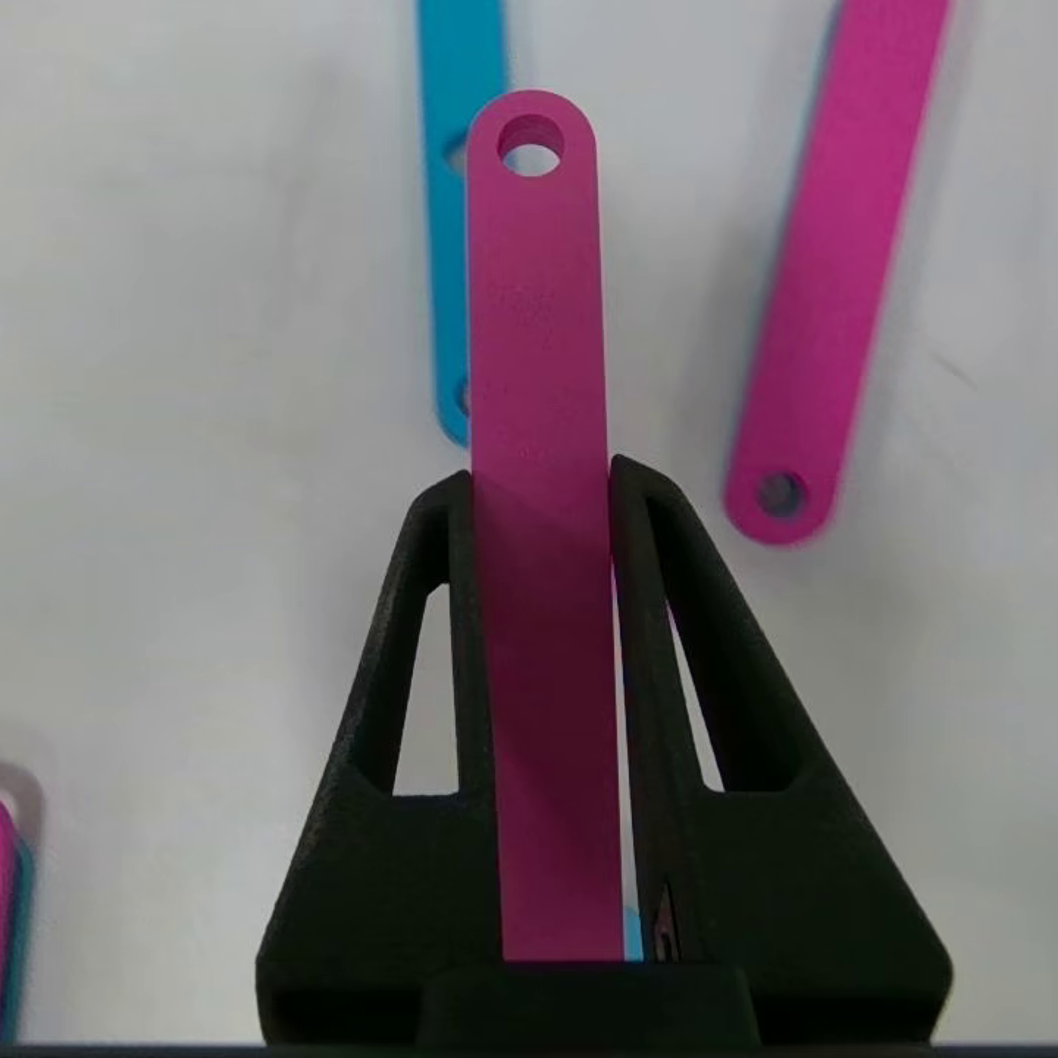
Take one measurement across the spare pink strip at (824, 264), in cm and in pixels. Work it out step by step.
True size ≈ 2.1 cm
Endpoints: (778, 254), (888, 279)
Apparent size = √((888 - 778)² + (279 - 254)²) = 113 px
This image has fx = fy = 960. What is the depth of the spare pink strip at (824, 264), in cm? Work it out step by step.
Distance = focal length · true size / apparent size = 960 · 2.1 / 113 = 17.8 cm
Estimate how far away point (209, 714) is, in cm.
18.2
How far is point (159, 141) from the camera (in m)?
0.200
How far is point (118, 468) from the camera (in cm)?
19.1
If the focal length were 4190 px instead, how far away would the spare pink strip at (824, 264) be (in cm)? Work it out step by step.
Distance = focal length · true size / apparent size = 4190 · 2.1 / 113 = 77.9 cm
